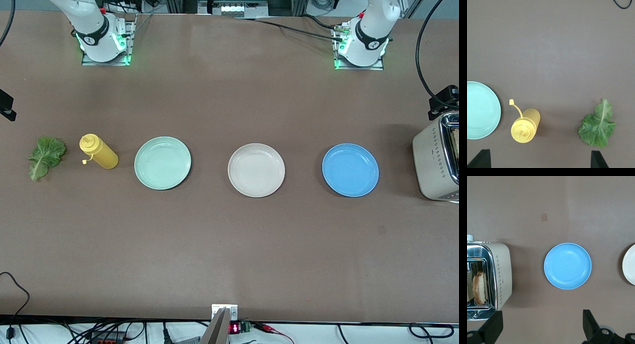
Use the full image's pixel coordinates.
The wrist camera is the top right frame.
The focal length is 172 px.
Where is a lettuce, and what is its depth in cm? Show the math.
Position in the image: (597, 126)
Endpoints: (588, 144), (609, 102)
Size in the image = √((609 - 588)² + (144 - 102)²) = 47 px
True size ≈ 16.3 cm
Depth = focal length · true size / size in the image = 172 · 16.3 / 47 = 59.7 cm
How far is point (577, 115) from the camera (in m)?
0.59
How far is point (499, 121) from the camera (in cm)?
60.1
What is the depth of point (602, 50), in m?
0.57
